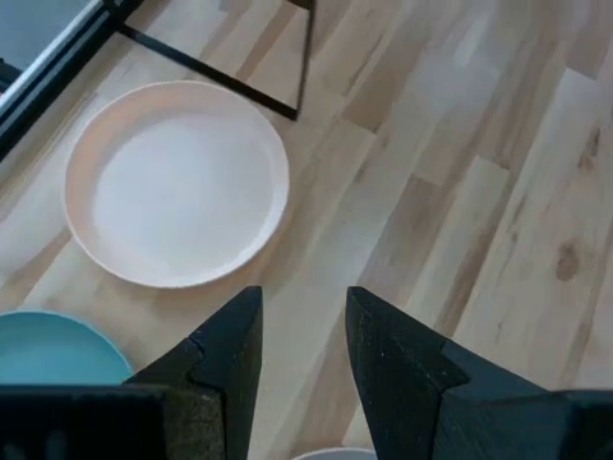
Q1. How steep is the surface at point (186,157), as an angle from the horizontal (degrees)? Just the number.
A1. 0

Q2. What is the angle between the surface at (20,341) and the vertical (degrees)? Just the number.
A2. 69

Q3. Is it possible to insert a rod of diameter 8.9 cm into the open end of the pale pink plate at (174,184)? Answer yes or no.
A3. Yes.

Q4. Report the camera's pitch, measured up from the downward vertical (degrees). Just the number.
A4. 20

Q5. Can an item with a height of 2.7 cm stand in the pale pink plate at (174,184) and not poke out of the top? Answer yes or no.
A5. No.

